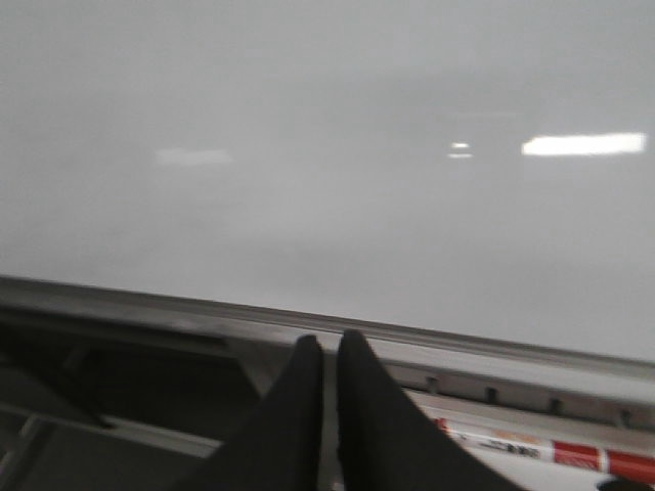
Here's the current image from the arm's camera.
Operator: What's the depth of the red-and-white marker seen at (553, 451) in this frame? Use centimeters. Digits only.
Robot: 35.0
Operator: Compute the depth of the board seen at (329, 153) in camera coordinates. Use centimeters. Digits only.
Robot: 24.1
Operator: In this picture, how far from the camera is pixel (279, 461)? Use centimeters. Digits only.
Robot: 6.7
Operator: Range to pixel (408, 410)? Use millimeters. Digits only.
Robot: 80
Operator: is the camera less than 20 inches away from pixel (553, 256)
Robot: yes
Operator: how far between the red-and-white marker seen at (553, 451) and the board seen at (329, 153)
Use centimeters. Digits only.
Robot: 26.8
